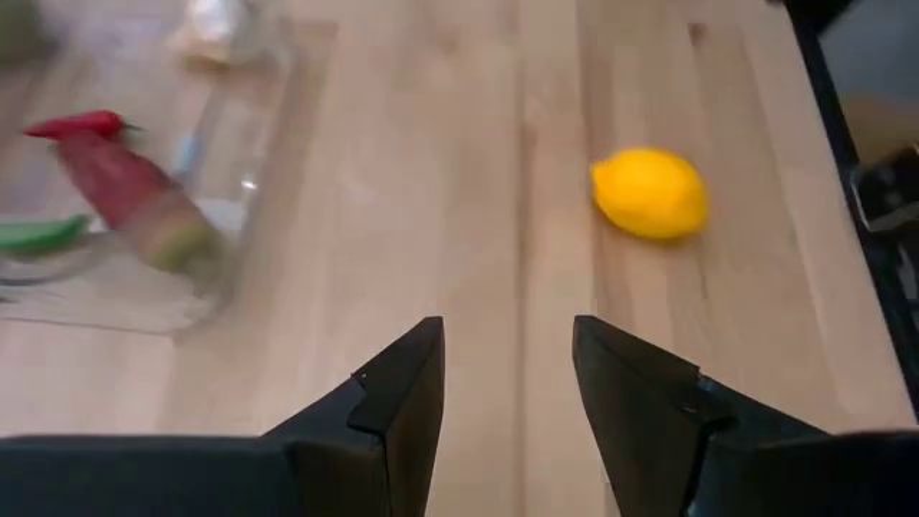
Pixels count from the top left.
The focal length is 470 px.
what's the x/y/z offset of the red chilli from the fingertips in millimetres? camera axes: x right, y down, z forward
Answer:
(-248, -104, 175)
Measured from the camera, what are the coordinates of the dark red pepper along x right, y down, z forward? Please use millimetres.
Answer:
(-176, -33, 248)
